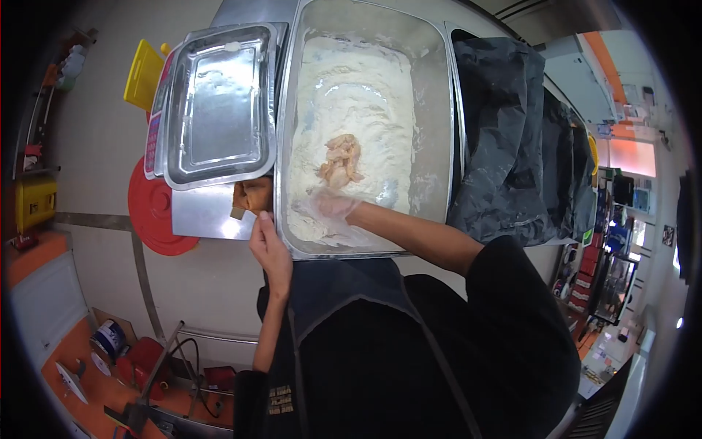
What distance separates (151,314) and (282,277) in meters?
1.802

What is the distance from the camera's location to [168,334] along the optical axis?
1203mm

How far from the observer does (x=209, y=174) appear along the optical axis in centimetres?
31.3

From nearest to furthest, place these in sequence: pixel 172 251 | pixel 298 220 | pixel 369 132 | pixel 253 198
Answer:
pixel 253 198 → pixel 298 220 → pixel 369 132 → pixel 172 251

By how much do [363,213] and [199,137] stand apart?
324 mm

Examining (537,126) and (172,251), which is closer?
(537,126)

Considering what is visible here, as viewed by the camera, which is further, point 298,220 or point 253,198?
point 298,220

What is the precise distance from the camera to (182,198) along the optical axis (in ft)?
1.345

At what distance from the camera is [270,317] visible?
0.332m

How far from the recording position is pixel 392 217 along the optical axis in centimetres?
37.0

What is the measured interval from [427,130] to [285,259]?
0.393 meters

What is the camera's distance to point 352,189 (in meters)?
0.500

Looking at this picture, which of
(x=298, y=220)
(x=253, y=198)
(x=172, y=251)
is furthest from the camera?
(x=172, y=251)

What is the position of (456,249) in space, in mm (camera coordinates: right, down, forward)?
(169, 36, 336)

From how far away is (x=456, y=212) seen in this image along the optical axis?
0.393 metres

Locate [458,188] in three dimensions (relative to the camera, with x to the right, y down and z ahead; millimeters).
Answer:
(210, -76, 402)

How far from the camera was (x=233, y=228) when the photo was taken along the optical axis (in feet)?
1.519

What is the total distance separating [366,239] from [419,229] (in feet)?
0.329

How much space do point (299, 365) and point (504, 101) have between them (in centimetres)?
57.7

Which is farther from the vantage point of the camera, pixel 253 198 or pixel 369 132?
pixel 369 132

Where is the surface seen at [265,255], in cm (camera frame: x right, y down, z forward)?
(-12.6, 4.1, 31.7)

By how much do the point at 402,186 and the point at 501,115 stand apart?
293 mm

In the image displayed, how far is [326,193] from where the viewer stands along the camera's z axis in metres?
0.408
